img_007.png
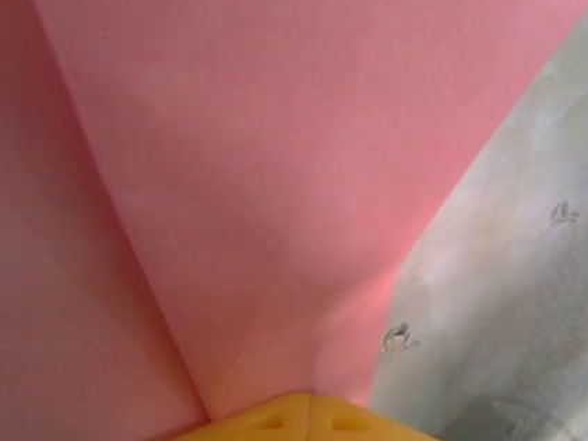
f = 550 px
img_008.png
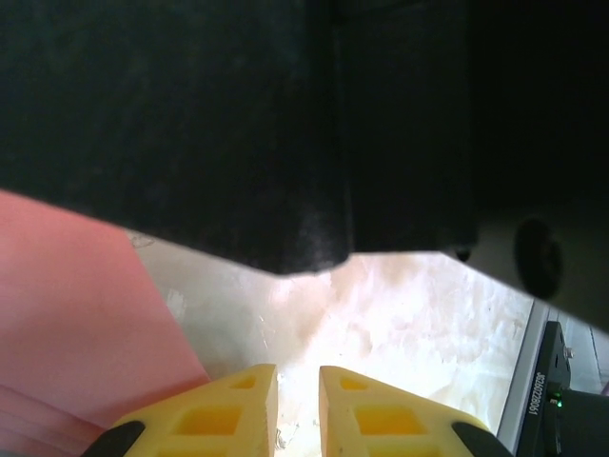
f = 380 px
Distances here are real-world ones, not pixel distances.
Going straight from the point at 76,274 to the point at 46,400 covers 2.2 cm.
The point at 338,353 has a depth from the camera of 12.9 cm.
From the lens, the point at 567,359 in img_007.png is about 16.6 cm away.
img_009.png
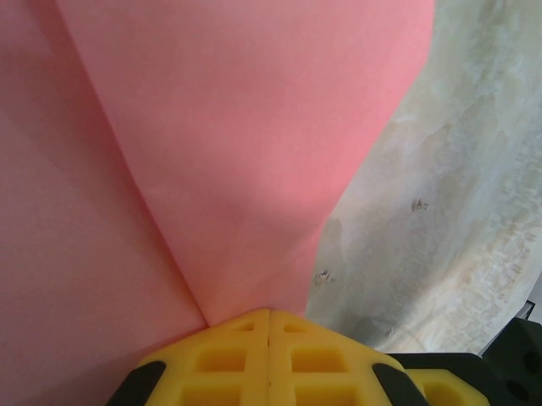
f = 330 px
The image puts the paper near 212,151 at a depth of 6.2 cm.
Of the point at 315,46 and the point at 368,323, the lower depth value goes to the point at 315,46.
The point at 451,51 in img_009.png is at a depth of 10.3 cm.
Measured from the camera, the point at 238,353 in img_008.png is 9.9 cm away.
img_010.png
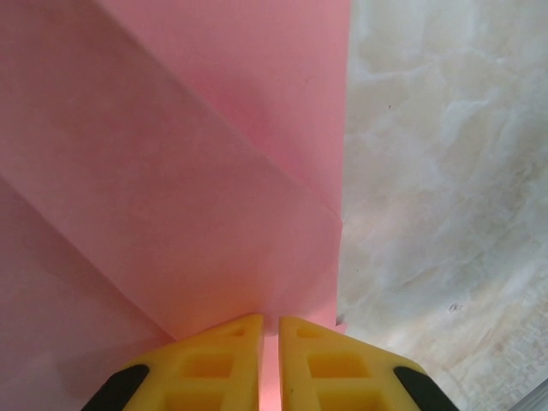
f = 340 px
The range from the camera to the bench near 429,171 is 10.6 cm.
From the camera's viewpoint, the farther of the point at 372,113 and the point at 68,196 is the point at 372,113.
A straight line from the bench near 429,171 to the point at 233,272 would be 7.0 cm long.
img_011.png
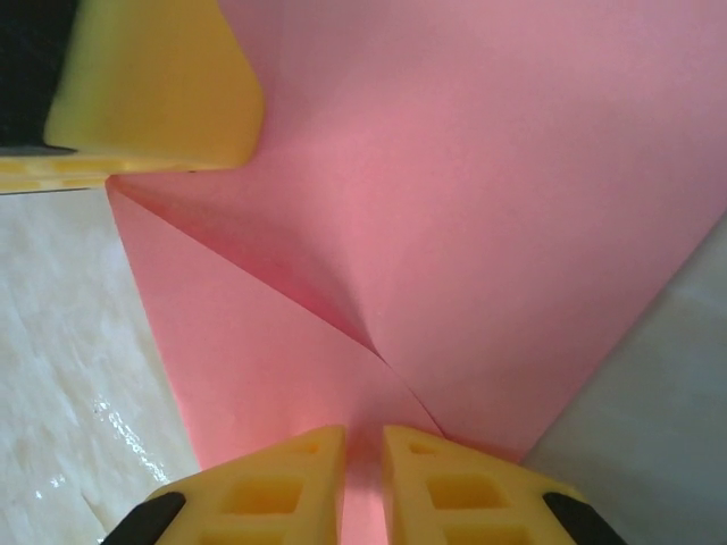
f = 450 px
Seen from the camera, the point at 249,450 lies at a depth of 11.4 cm.
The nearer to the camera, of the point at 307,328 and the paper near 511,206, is the paper near 511,206.
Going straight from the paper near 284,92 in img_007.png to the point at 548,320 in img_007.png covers 11.2 cm.
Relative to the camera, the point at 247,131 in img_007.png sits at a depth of 6.5 cm.
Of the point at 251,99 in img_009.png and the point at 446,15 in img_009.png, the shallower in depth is the point at 251,99 in img_009.png.
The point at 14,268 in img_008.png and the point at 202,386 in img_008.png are 3.9 cm apart.
